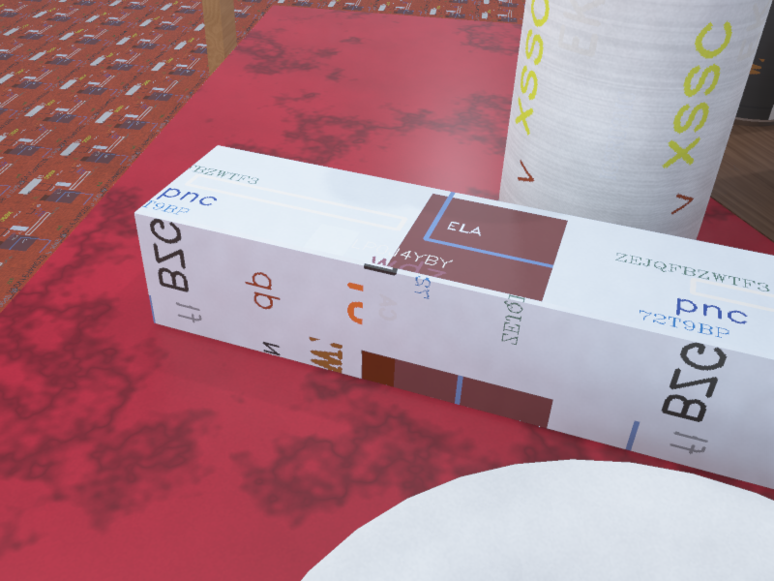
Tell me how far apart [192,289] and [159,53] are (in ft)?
9.23

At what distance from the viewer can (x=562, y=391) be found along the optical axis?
0.19 metres

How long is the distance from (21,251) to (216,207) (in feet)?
5.64

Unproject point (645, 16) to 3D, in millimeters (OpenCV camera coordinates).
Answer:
(65, -69, 196)

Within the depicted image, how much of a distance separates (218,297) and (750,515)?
0.14 metres

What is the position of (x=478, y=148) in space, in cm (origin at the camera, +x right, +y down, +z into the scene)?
(3.9, -6.1, 33.2)

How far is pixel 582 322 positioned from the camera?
0.18 m

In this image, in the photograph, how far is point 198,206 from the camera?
0.685ft

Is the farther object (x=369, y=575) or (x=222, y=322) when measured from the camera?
(x=222, y=322)

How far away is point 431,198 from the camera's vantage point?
0.712ft

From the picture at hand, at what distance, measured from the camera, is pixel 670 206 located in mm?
228

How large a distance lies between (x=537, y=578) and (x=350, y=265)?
83mm

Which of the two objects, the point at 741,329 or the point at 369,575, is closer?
the point at 369,575

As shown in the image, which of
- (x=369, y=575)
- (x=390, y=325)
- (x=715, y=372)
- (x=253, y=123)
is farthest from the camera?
(x=253, y=123)

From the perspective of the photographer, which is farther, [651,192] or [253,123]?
[253,123]

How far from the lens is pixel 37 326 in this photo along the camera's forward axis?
0.23 m

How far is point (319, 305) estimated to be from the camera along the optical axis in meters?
0.20

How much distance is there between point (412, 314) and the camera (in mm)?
193

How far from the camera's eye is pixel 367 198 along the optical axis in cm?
21.5

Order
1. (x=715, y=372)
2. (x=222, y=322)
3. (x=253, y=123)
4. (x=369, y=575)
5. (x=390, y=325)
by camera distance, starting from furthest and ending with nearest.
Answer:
1. (x=253, y=123)
2. (x=222, y=322)
3. (x=390, y=325)
4. (x=715, y=372)
5. (x=369, y=575)

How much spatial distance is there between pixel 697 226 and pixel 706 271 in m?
0.06

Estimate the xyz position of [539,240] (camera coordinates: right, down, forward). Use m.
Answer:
(0.039, -0.013, 0.201)

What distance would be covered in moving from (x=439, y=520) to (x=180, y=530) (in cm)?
5.8
